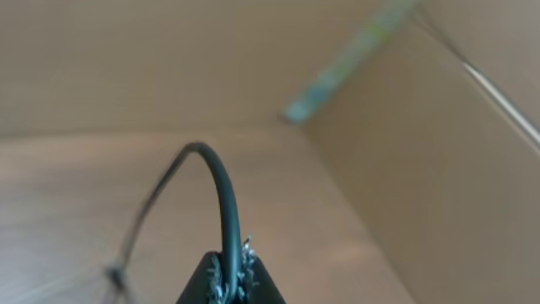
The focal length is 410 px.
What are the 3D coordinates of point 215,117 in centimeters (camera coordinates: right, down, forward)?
(-13.1, -8.2, 97.1)

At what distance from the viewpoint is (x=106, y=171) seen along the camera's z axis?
745 millimetres

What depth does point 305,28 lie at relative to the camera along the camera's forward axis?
86.7cm

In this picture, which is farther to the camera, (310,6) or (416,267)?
(416,267)

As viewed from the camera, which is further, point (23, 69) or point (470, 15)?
point (470, 15)

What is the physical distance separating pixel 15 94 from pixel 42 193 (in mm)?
165

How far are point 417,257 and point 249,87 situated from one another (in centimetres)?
56.6

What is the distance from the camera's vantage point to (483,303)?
3.076 ft

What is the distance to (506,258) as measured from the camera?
896 millimetres

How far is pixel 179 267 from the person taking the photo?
2.355ft

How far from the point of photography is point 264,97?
1016 millimetres

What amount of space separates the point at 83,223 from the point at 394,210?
0.721 m

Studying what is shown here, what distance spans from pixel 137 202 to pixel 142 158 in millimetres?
106

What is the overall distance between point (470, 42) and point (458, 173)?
0.283 m

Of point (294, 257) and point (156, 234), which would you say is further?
point (294, 257)

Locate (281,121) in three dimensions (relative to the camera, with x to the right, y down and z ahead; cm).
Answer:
(3.0, -8.8, 117.7)

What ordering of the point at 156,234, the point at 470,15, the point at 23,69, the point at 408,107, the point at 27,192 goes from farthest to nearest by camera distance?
1. the point at 408,107
2. the point at 470,15
3. the point at 156,234
4. the point at 27,192
5. the point at 23,69

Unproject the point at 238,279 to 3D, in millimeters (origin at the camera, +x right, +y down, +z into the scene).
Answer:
(-6, 25, 82)

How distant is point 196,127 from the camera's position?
37.83 inches

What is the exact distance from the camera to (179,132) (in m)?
0.922

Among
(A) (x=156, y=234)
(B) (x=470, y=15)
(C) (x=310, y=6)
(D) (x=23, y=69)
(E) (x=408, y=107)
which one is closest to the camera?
(D) (x=23, y=69)

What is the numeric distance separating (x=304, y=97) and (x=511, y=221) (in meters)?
0.550

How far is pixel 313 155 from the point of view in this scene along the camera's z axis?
1.181 metres
